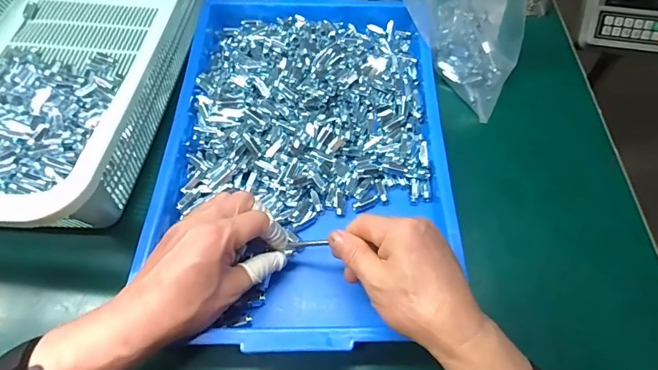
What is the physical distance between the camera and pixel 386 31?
53.5 cm

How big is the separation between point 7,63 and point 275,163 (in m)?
0.381

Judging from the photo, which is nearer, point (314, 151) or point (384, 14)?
point (314, 151)

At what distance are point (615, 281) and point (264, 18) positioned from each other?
519 mm

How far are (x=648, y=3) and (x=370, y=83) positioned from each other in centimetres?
62.4

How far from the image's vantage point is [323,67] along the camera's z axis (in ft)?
1.486

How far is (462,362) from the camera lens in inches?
10.63

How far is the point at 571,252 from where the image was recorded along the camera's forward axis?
1.464 feet

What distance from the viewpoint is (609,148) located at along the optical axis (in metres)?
0.456

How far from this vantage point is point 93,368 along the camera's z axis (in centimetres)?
28.1

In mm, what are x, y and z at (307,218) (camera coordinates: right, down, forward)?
(-21, 33, 417)

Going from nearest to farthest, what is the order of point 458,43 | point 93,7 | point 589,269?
point 589,269 < point 458,43 < point 93,7

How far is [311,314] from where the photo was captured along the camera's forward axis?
0.379 meters

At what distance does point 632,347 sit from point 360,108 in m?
0.364

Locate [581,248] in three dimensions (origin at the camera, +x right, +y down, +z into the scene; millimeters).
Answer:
(284, 72, 438)

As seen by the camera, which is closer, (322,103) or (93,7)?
(322,103)

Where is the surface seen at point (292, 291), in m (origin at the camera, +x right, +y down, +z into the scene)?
(-0.034, 0.101, 0.392)

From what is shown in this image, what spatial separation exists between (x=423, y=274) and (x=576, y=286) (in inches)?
10.22

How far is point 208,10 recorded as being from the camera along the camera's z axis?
0.523 m

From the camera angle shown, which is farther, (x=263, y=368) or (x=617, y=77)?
(x=617, y=77)

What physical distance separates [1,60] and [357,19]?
1.492 ft

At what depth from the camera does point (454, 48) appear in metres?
0.521

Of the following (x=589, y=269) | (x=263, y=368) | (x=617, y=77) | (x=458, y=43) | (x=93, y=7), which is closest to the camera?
(x=263, y=368)
